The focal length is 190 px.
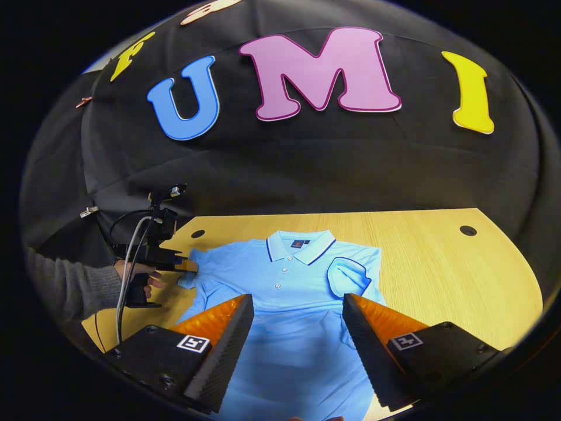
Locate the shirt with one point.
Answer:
[294,303]

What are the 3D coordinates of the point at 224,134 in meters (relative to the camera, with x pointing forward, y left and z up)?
(0.445, 0.150, 0.226)

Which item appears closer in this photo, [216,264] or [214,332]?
[214,332]

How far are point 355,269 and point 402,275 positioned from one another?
0.10 meters

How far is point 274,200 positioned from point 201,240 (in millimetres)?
271

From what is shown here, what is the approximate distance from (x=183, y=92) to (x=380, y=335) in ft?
2.06

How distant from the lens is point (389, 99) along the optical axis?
0.29 m

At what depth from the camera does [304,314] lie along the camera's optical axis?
0.809ft

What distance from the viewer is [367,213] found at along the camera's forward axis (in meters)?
0.52

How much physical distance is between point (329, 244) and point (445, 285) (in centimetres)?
28.0

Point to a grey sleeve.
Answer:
(66, 289)

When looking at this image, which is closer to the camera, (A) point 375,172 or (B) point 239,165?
(A) point 375,172

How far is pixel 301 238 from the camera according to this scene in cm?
47.8

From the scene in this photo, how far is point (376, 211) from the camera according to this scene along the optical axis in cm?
51.2

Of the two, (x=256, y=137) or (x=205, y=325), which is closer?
(x=205, y=325)

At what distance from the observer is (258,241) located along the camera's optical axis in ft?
1.61

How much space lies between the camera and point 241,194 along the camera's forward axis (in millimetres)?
586

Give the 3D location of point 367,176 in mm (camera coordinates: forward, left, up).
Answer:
(440, -223, 102)

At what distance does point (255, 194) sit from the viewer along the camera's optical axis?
573mm
